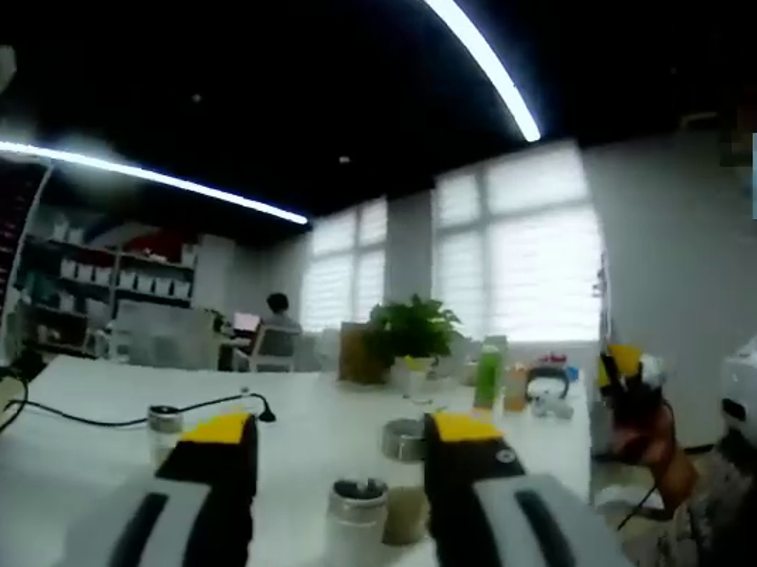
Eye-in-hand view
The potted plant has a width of 323 mm.
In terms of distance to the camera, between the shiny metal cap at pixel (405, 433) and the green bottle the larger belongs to the green bottle.
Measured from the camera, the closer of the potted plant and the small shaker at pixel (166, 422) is the small shaker.
